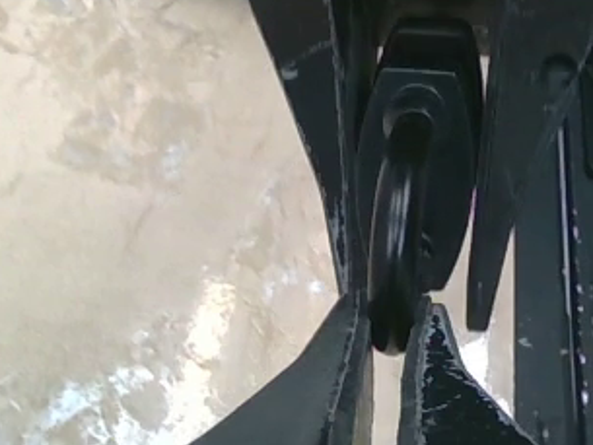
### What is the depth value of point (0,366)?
17.0 in, roughly.

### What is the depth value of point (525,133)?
6.4 in, roughly.

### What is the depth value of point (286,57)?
6.5 in, roughly.

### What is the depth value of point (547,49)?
5.8 in, roughly.

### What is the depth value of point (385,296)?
5.1 in, roughly.

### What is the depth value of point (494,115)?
6.3 in, roughly.

